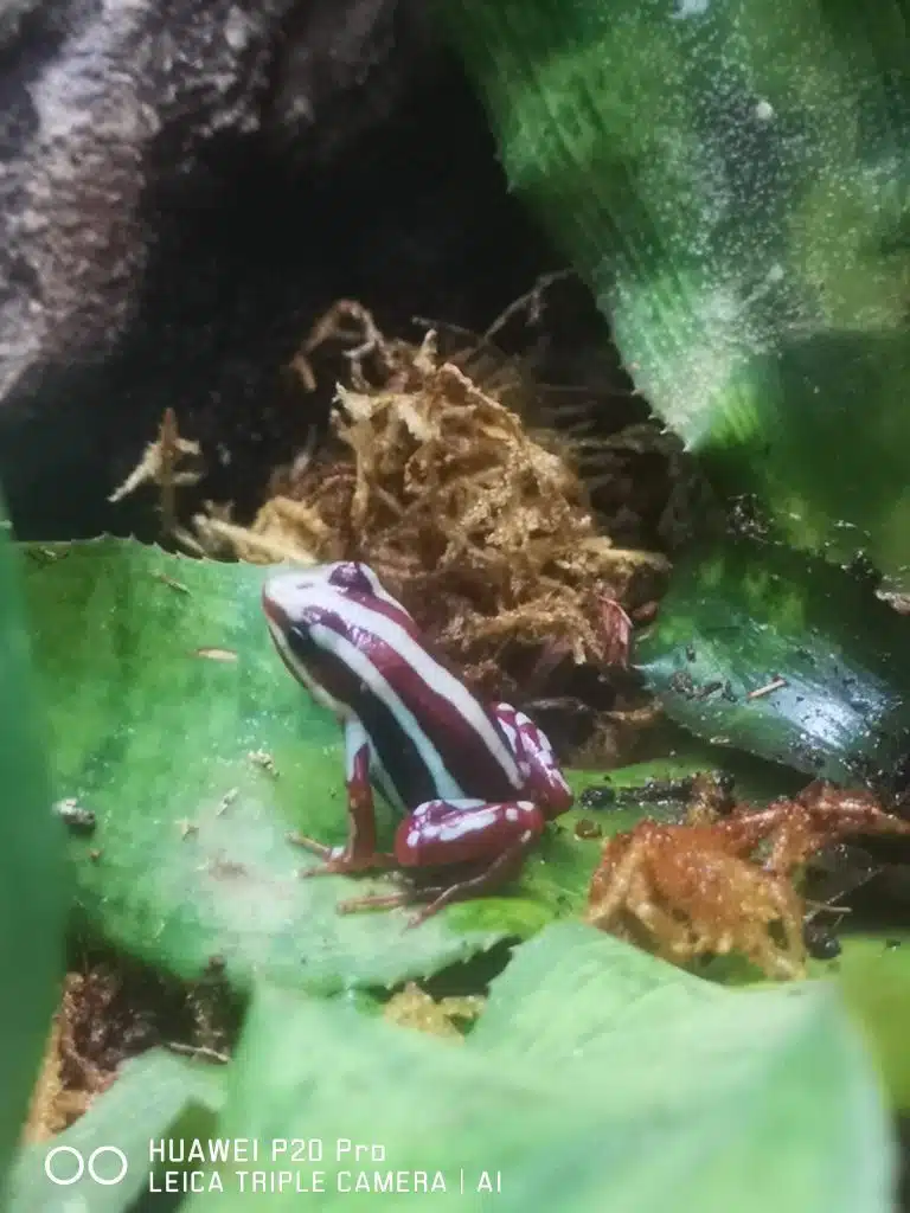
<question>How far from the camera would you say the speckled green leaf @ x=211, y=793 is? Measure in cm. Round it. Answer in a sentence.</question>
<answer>The picture puts the speckled green leaf @ x=211, y=793 at a depth of 11 cm.</answer>
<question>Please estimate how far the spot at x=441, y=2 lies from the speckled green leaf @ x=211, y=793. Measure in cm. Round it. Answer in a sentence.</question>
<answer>The vector from the spot at x=441, y=2 to the speckled green leaf @ x=211, y=793 has a length of 6 cm.</answer>
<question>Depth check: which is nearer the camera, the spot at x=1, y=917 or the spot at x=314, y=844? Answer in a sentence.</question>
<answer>In the depth comparison of the spot at x=1, y=917 and the spot at x=314, y=844, the closer one is the spot at x=1, y=917.</answer>
